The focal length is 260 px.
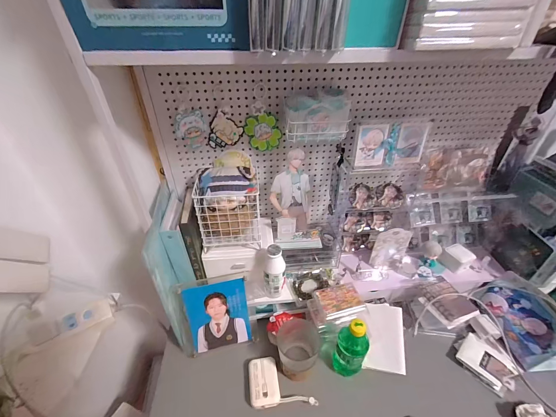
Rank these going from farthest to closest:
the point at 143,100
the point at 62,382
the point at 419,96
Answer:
the point at 419,96, the point at 143,100, the point at 62,382

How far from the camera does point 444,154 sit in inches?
24.47

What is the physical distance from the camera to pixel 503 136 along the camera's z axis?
2.141ft

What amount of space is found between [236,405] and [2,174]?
25.01 inches

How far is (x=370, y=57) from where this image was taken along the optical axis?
1.115 feet

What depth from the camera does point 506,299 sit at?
2.132 feet

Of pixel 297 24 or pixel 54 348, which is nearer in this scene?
pixel 297 24

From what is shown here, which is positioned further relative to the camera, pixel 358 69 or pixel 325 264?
pixel 325 264

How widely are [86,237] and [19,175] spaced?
0.19 m

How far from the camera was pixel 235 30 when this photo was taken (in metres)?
0.31

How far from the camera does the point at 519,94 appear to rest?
58.8 centimetres

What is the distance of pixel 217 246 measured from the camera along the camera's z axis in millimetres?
603

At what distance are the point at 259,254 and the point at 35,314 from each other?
15.39 inches

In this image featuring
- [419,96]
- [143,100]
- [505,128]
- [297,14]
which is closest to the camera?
[297,14]

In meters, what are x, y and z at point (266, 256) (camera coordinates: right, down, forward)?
(-0.025, 0.105, 0.570)

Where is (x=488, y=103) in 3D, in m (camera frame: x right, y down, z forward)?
(0.483, -0.240, 0.594)

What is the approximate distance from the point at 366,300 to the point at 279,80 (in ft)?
1.90

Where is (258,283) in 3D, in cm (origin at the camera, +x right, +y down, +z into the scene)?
(-4.7, 18.1, 62.6)

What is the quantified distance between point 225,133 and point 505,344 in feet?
2.66

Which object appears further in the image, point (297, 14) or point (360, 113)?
point (360, 113)

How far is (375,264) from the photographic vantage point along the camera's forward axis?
0.71 meters

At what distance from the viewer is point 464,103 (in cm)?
59.0

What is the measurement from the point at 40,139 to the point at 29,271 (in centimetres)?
33.4
